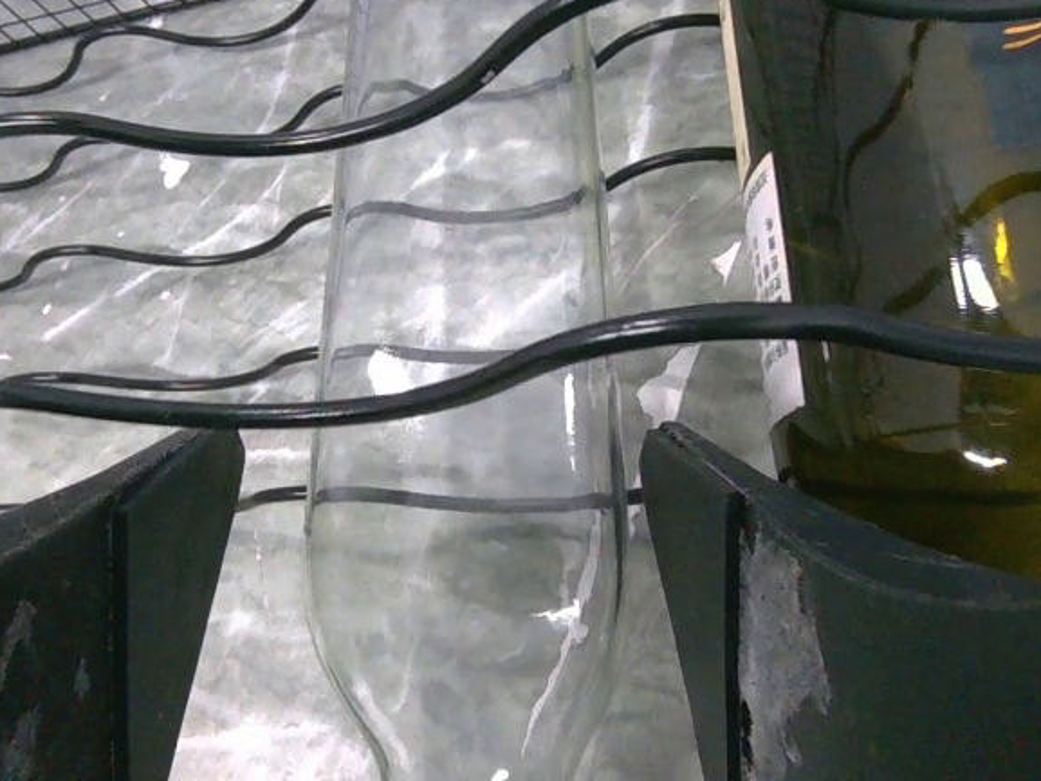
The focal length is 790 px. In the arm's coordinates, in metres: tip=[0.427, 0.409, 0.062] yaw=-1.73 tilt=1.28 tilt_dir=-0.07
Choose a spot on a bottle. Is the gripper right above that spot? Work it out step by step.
Bottle: at (984, 190)
Spot straight below the gripper: (506, 495)
Error right in the image ≈ 0.090 m
Error up in the image ≈ 0.024 m
Image right, in the arm's axes = (cos(yaw), sin(yaw)) = (cos(-1.73), sin(-1.73)) = (-0.159, -0.987)
Image up, in the arm's axes = (-sin(yaw), cos(yaw)) = (0.987, -0.159)
Move = error right * image right + error up * image up = 0.090 * (-0.159, -0.987) + 0.024 * (0.987, -0.159) = (0.009, -0.093) m
New position = tip + move = (0.427, 0.409) + (0.009, -0.093) = (0.436, 0.316) m
Length of the move = sqrt(0.009^2 + (-0.093)^2) = 0.093 m
Lined up (within 0.02 m)? 0.093 >= 0.02, so no
